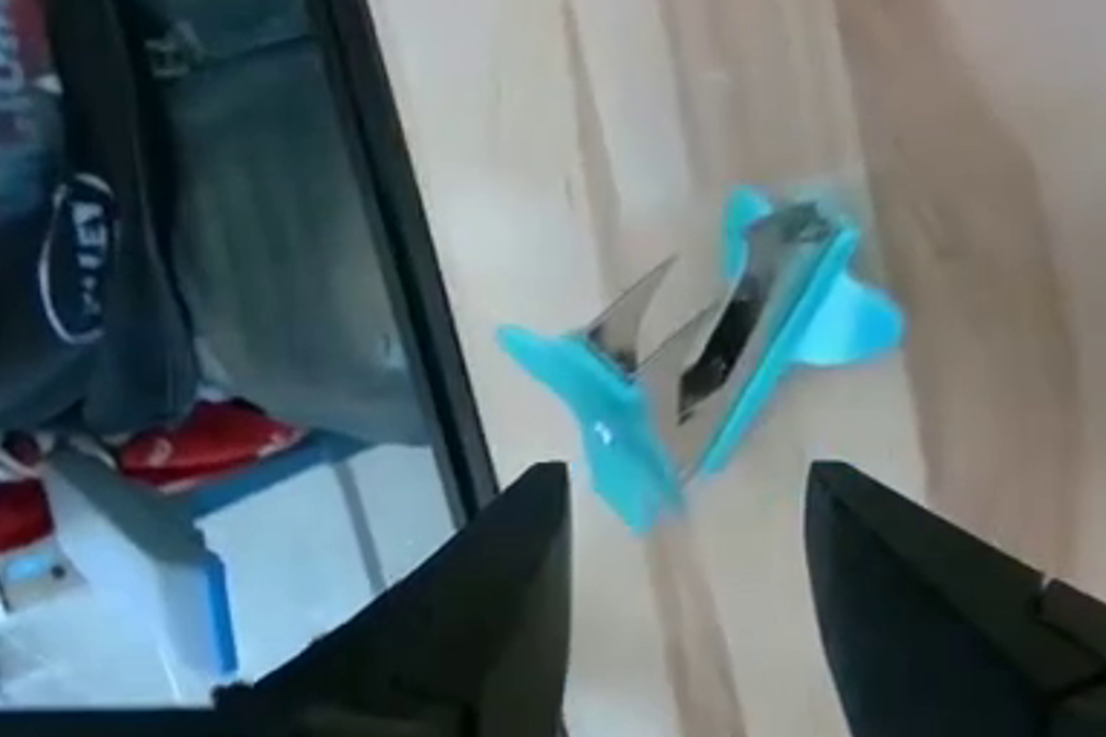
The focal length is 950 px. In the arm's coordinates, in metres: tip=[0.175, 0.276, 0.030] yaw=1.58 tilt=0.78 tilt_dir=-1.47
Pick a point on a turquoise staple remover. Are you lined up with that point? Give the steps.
Turquoise staple remover: at (697, 359)
Where the gripper would land if it went straight down: (897, 401)
Gap right in the picture ≈ -0.023 m
Gap up in the picture ≈ 0.005 m
Picture right, in the arm's axes = (cos(yaw), sin(yaw)) = (cos(1.58), sin(1.58)) = (-0.009, 1.000)
Picture up, in the arm's axes = (-sin(yaw), cos(yaw)) = (-1.000, -0.009)
Move = gap right × picture right + gap up × picture up = -0.023 × (-0.009, 1.000) + 0.005 × (-1.000, -0.009) = (-0.005, -0.023) m
Target = tip + move = (0.175, 0.276) + (-0.005, -0.023) = (0.170, 0.253) m
Distance to move = √((-0.005)² + (-0.023)²) = 0.024 m
Lined up (within 0.02 m)? 0.024 ≥ 0.02, so no
